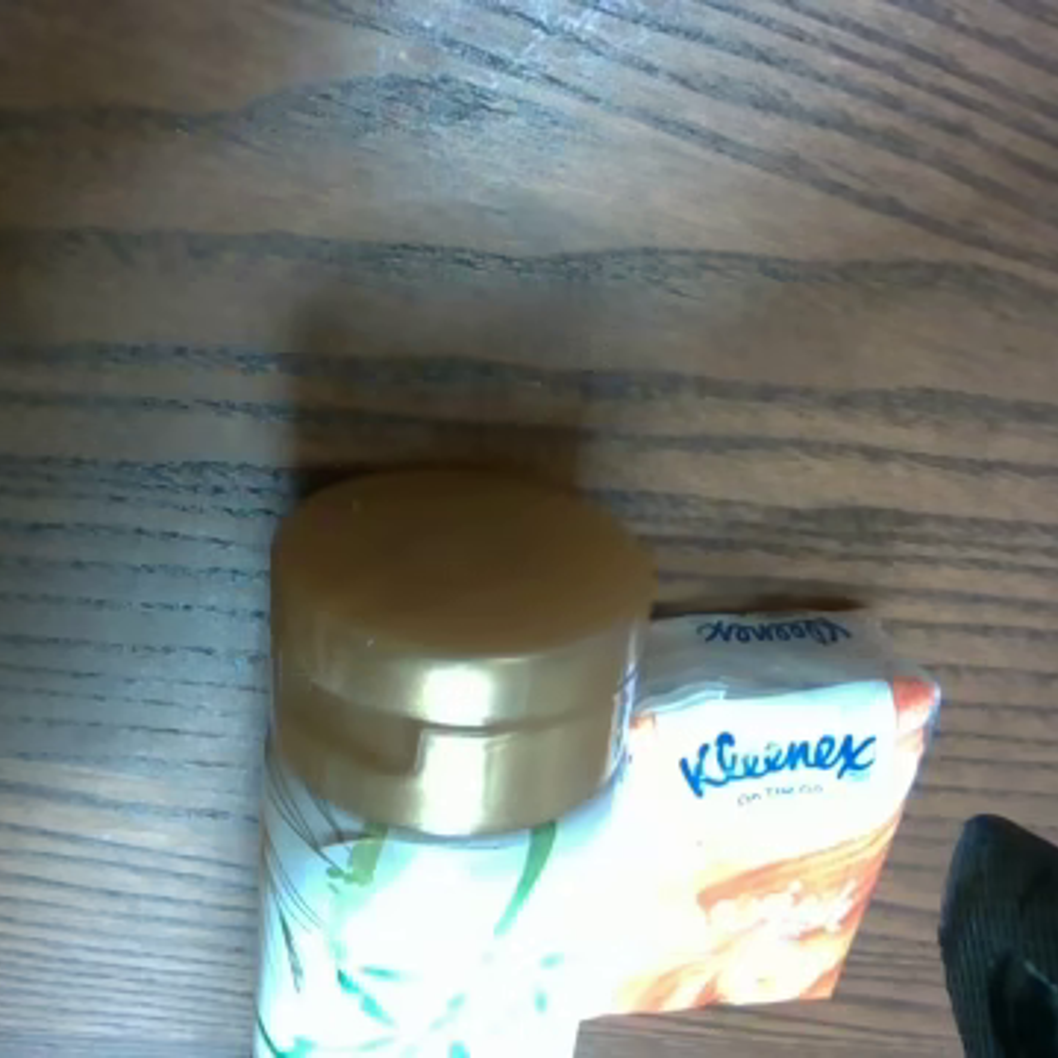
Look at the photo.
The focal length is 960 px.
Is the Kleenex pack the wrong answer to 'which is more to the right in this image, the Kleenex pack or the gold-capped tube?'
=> no
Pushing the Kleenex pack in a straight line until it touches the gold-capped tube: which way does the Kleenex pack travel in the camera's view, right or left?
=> left
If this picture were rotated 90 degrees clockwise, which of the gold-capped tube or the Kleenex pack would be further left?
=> the Kleenex pack
